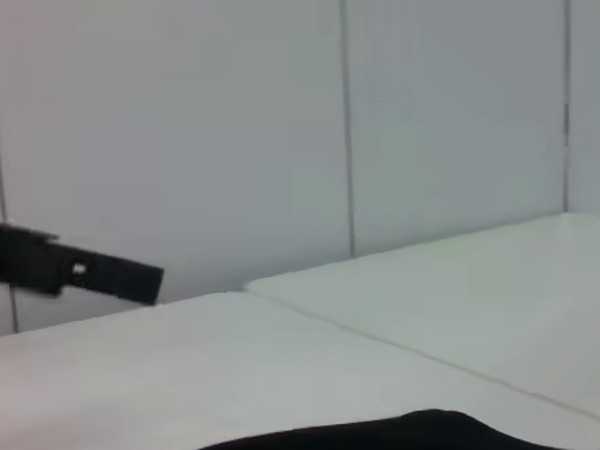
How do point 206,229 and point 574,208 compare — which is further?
point 574,208

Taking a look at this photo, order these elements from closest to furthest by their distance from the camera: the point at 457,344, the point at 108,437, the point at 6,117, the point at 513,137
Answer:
1. the point at 108,437
2. the point at 457,344
3. the point at 6,117
4. the point at 513,137

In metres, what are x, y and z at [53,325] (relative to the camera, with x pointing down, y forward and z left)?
(0.102, 0.864, 0.250)

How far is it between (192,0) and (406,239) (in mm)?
419

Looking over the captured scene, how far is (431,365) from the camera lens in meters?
0.642

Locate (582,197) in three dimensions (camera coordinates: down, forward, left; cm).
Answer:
(-4.1, 122.2, -42.6)

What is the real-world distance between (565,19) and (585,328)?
0.630 metres

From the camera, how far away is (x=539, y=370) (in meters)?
0.618

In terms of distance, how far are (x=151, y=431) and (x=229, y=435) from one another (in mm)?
55

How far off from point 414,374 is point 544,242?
496 mm

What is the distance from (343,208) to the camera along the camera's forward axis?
103.3 cm

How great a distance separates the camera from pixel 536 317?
74.9 cm

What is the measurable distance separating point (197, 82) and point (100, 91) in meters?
0.108

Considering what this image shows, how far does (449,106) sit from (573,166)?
256 millimetres

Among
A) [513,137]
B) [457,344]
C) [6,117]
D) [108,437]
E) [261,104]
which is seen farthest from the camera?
[513,137]

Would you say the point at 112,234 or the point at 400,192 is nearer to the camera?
the point at 112,234

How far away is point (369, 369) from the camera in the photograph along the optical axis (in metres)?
0.646

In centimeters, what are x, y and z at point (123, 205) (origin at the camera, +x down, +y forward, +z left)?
(-2.1, 88.9, 18.7)

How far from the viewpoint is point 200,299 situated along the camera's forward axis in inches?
34.63

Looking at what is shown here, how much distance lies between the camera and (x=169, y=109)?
899 millimetres

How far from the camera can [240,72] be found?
0.934m

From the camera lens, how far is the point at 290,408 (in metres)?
0.580

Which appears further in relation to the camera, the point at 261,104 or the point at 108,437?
the point at 261,104
